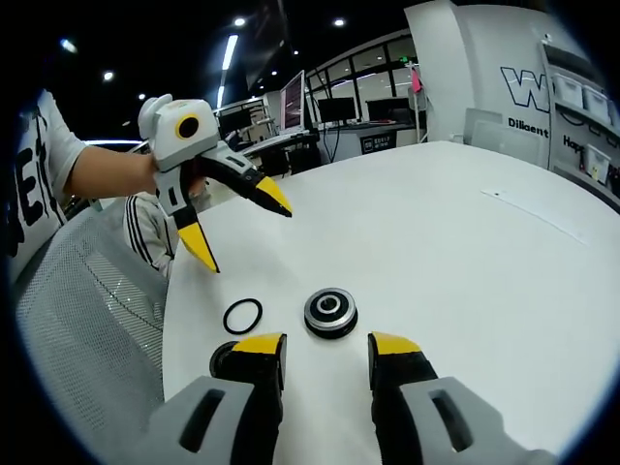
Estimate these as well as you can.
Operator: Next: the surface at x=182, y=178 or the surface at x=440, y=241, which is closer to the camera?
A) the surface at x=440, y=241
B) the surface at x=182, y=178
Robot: B
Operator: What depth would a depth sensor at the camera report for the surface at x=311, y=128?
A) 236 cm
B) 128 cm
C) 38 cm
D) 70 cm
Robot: D
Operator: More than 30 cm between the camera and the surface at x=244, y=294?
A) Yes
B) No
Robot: B
